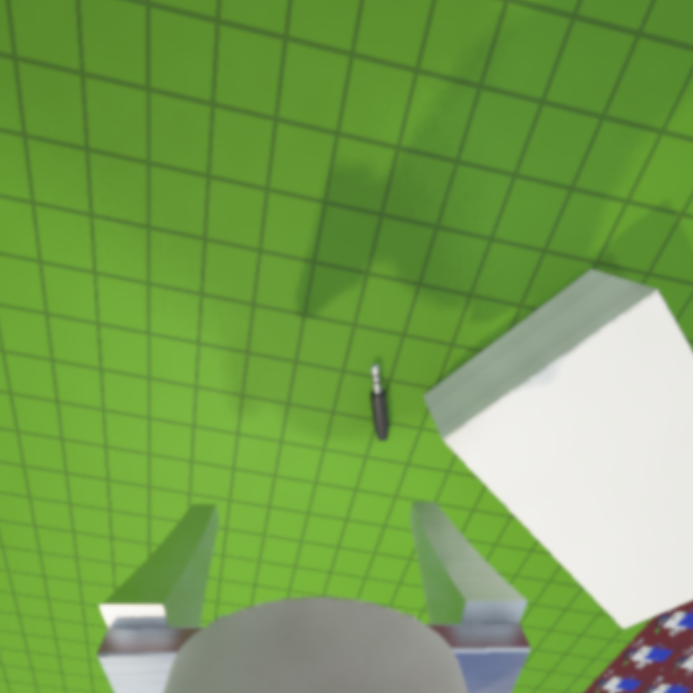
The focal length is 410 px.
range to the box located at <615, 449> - 162 mm
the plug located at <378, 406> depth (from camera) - 187 mm
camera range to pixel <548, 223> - 173 mm
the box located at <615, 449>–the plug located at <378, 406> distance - 94 mm
